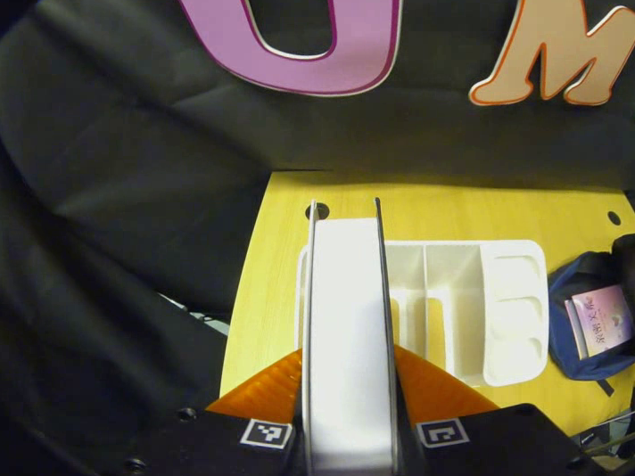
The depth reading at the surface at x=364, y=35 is 25.9 centimetres.
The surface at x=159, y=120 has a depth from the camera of 42.2 centimetres.
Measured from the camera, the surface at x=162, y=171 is 50.1 centimetres away.
